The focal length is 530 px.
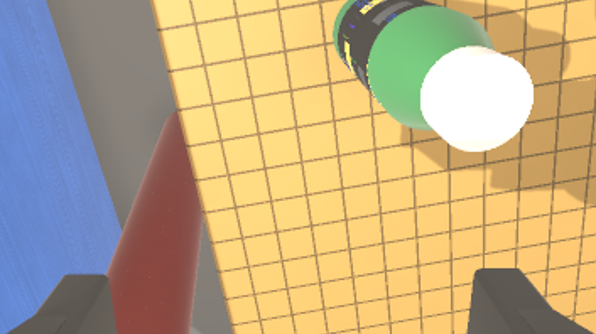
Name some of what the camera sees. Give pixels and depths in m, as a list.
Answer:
- bottle (433, 68): 0.165 m

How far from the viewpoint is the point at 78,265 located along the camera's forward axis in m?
0.774

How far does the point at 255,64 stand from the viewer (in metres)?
0.282

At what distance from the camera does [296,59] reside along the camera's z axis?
0.284 meters

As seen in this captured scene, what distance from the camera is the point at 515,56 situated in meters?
0.297

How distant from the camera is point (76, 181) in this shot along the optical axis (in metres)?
0.827

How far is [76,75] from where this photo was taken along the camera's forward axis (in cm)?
88.5
